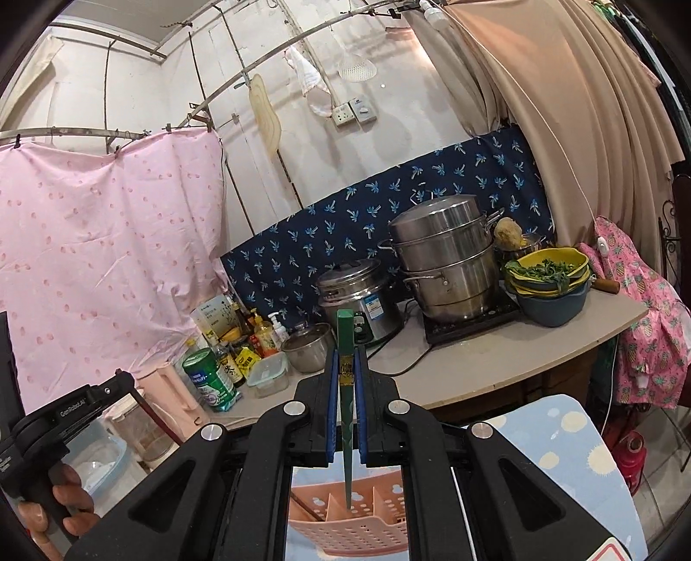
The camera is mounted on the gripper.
Which has the larger depth value, the point at <288, 90> or the point at <120, 312>? Answer: point at <288, 90>
Identify whichever of the point at <314, 516> and the point at <434, 434> lies farther from the camera. Answer: point at <314, 516>
In this image, is the point at <516, 164> over 200 centimeters away from the camera? Answer: No.
Kindly provide the distance between the point at <288, 90> and the point at <121, 268>. Give it in cm. Digits only. Answer: 105.5
So how far is the point at <434, 434> from the point at <444, 323> in cm? Digits only. Answer: 71.2
What distance is the point at <444, 323> from the camera at in cm? Digits only. Answer: 72.3
Depth estimate for the point at <121, 268>, please. Give it in cm. Digits only. Answer: 67.5
